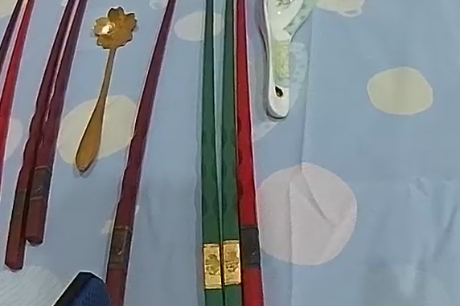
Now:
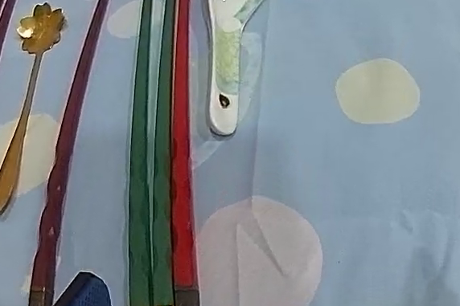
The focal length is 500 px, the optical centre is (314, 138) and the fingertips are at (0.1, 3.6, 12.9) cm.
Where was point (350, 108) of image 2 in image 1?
[378, 102]
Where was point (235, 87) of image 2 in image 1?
[287, 82]
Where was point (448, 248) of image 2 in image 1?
[455, 208]
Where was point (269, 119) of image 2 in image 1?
[314, 107]
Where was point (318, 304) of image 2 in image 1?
[354, 244]
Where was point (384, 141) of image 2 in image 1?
[405, 127]
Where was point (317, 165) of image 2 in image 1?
[353, 142]
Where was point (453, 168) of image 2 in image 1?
[459, 149]
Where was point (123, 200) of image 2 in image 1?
[195, 161]
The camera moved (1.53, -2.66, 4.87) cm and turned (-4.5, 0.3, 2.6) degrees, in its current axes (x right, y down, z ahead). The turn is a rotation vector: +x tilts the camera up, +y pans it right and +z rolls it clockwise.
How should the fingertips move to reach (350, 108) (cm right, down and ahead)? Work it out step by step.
Same point in image 1: (378, 102)
Lens distortion: small
Corrected for the turn = (378, 102) rotated by (4.5, -0.3, -2.6) degrees = (373, 59)
Disparity in y = 59 − 108 = -49 px
Pixels from centre = 59 − 138 = -79 px
Depth = (focal length × move down − pixels from centre × move ahead) ÷ disparity = (500 × (-2.66) − (-79) × 4.87) ÷ (-49) = (-1330 − (-384.73)) ÷ (-49) = -945.27 ÷ (-49) = 19.3 cm
Right of the camera = (x − centre x) × depth ÷ focal length = (350 − 314) × 19.3 ÷ 500 = 1.4 cm
Down from the camera = (y − centre y) × depth ÷ focal length = (108 − 138) × 19.3 ÷ 500 = -1.2 cm
From the fingertips = (right, down, depth) − fingertips = (1.4, -1.2, 19.3) − (0.1, 3.6, 12.9) = (1.3, -4.8, 6.4) cm
Between the fingers? no
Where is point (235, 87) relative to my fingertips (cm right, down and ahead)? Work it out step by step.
Same point in image 1: (287, 82)
Lens distortion: small
Corrected for the turn = (287, 82) rotated by (4.5, -0.3, -2.6) degrees = (281, 43)
Disparity in x = 281 − 235 = 46 px
Pixels from centre = 281 − 314 = -33 px
Depth = (focal length × move right − pixels from centre × move ahead) ÷ disparity = (500 × 1.53 − (-33) × 4.87) ÷ 46 = (765 − (-160.71)) ÷ 46 = 925.71 ÷ 46 = 20.1 cm
Right of the camera = (x − centre x) × depth ÷ focal length = (235 − 314) × 20.1 ÷ 500 = -3.2 cm
Down from the camera = (y − centre y) × depth ÷ focal length = (87 − 138) × 20.1 ÷ 500 = -2.1 cm
From the fingertips = (right, down, depth) − fingertips = (-3.2, -2.1, 20.1) − (0.1, 3.6, 12.9) = (-3.3, -5.7, 7.2) cm
Between the fingers? no
